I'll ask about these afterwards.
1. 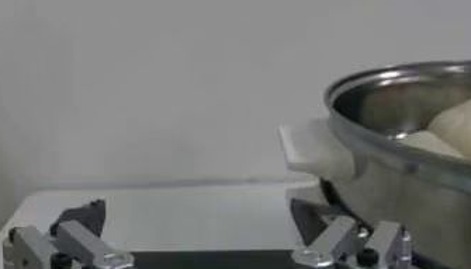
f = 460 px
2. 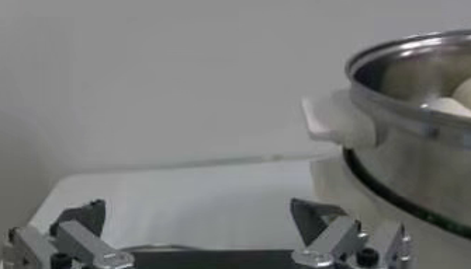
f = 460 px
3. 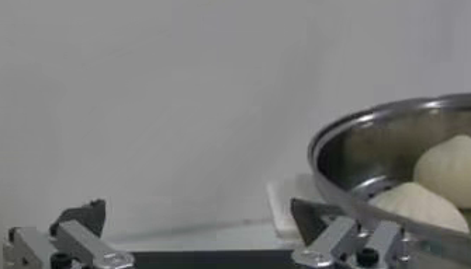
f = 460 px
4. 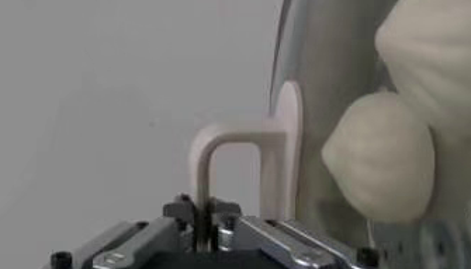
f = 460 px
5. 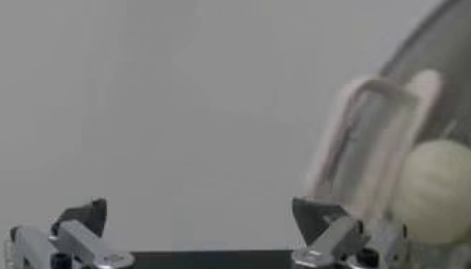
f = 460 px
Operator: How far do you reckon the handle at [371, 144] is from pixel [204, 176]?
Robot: 27.6 cm.
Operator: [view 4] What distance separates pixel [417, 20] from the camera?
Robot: 22.8 cm.
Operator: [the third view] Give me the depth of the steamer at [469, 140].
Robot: 43.1 cm.
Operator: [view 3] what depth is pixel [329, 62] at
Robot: 68.2 cm.
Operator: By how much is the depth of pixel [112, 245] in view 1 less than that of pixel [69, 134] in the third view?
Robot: 9.6 cm.
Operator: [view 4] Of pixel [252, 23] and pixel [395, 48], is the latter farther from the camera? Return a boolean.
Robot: False
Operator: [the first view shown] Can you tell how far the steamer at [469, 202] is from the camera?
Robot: 26.0 cm.
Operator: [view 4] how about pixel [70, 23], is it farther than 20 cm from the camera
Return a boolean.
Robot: True
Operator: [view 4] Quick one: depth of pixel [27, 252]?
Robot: 57.5 cm.
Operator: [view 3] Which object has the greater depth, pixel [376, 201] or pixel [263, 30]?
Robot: Pixel [263, 30].
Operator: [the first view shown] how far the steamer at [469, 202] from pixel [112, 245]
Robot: 43.1 cm.
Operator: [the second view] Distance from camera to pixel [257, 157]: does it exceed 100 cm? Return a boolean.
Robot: False
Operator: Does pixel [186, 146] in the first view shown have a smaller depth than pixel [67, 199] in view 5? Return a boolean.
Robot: False
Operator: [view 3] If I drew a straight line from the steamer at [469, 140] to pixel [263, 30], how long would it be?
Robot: 31.9 cm.
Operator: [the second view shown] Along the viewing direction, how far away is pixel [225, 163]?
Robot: 75.7 cm.
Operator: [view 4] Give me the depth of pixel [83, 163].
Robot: 55.2 cm.
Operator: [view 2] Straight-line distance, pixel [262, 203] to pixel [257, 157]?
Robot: 13.7 cm.
